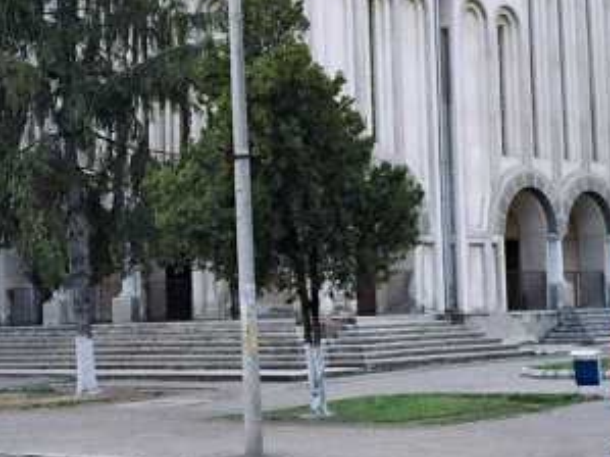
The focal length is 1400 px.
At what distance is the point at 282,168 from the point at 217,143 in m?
1.02

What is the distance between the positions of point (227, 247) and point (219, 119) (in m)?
1.81

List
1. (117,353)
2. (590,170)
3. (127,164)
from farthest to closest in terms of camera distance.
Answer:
(590,170), (117,353), (127,164)

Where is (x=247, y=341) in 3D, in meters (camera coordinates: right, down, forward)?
(-0.63, 1.25, 15.73)

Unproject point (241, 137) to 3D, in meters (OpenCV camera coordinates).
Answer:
(-0.72, -1.03, 15.91)

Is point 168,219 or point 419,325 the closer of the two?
point 168,219

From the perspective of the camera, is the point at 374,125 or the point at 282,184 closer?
the point at 282,184

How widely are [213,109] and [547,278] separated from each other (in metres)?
19.9

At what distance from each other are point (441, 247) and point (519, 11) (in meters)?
7.56

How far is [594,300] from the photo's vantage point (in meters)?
40.6

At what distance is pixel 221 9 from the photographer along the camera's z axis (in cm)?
2507

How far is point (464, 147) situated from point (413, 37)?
10.2ft

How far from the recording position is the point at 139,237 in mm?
25758

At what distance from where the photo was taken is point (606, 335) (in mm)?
35940

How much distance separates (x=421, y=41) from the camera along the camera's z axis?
35.8 metres

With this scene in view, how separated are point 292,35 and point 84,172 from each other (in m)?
6.78

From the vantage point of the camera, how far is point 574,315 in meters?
36.8

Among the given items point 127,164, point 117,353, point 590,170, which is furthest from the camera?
point 590,170

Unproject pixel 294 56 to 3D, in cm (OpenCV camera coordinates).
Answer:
(-14, -234, 1901)

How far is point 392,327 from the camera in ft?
103

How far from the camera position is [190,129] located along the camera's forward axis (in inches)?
1377

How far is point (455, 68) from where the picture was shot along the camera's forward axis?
119 feet

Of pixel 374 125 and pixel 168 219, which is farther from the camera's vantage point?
pixel 374 125
